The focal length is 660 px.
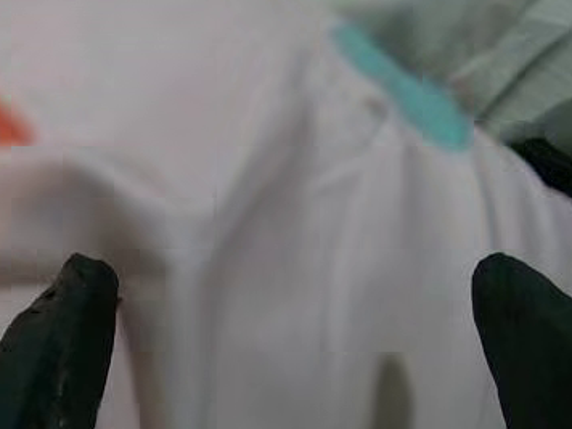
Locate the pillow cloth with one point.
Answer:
[235, 240]

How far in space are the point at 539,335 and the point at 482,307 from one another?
0.016 metres

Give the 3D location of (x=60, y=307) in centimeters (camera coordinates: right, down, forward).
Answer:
(-3.1, 1.3, 8.7)

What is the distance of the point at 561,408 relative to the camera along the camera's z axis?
0.272 feet

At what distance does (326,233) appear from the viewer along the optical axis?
0.143m

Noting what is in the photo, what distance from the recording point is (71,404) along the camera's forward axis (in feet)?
0.264

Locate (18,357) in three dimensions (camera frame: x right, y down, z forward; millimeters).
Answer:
(-32, 17, 75)

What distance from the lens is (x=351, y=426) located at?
13.1 cm

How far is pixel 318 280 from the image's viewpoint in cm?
13.4

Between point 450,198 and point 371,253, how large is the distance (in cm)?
3.7

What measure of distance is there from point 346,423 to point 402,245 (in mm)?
41

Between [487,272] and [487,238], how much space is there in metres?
0.079

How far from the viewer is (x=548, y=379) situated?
87mm

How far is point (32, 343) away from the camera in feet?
0.256

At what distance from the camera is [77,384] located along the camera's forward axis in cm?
8.4
